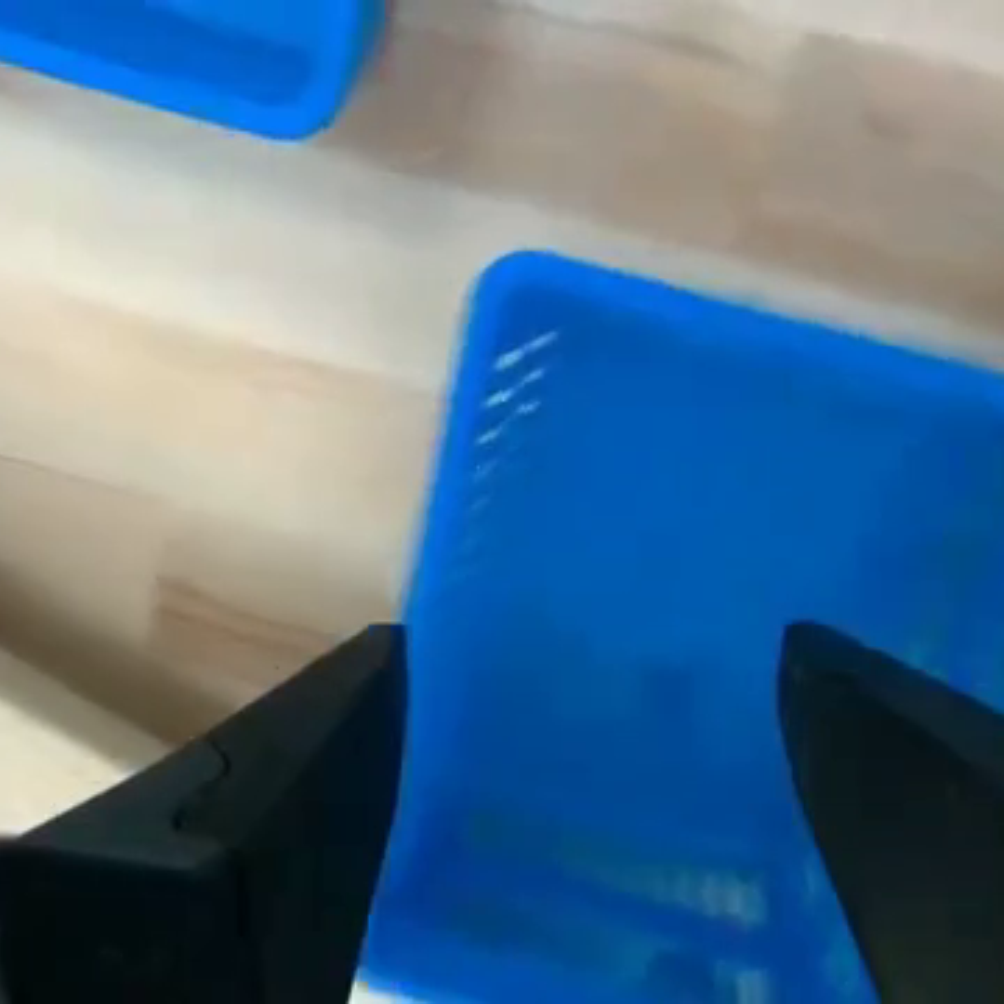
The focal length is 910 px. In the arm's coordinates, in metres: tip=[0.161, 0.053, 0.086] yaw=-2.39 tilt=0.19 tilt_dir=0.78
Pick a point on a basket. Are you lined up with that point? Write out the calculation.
Basket: at (729, 472)
Spot straight below the gripper: (638, 434)
Gap right in the image ≈ 0.020 m
Gap up in the image ≈ -0.008 m
Image right, in the arm's axes = (cos(yaw), sin(yaw)) = (cos(-2.39), sin(-2.39)) = (-0.731, -0.683)
Image up, in the arm's axes = (-sin(yaw), cos(yaw)) = (0.683, -0.731)
Move = gap right · image right + gap up · image up = 0.020 · (-0.731, -0.683) + (-0.008) · (0.683, -0.731) = (-0.020, -0.008) m
Target = tip + move = (0.161, 0.053) + (-0.020, -0.008) = (0.141, 0.045) m
Length of the move = √((-0.020)² + (-0.008)²) = 0.022 m
Lined up (within 0.02 m)? 0.022 ≥ 0.02, so no
